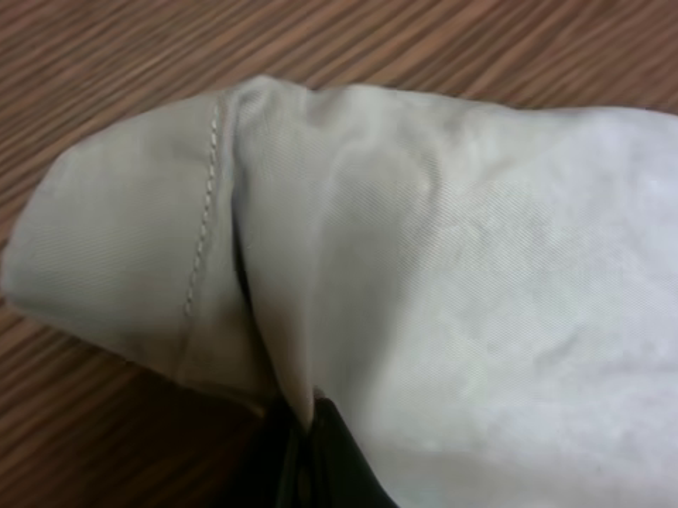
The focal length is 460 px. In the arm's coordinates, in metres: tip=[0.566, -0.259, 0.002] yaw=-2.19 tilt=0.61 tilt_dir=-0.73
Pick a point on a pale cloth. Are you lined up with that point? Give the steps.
Pale cloth: at (490, 256)
Spot straight below the gripper: (302, 413)
Offset right in the image ≈ 0.045 m
Offset up in the image ≈ 0.036 m
Image right, in the arm's axes = (cos(yaw), sin(yaw)) = (cos(-2.19), sin(-2.19)) = (-0.580, -0.814)
Image up, in the arm's axes = (-sin(yaw), cos(yaw)) = (0.814, -0.580)
Move = offset right × image right + offset up × image up = 0.045 × (-0.580, -0.814) + 0.036 × (0.814, -0.580) = (0.003, -0.058) m
Goal = tip + move = (0.566, -0.259) + (0.003, -0.058) = (0.569, -0.317) m
Length of the move = √(0.003² + (-0.058)²) = 0.058 m
Lined up (within 0.02 m)? 0.058 ≥ 0.02, so no
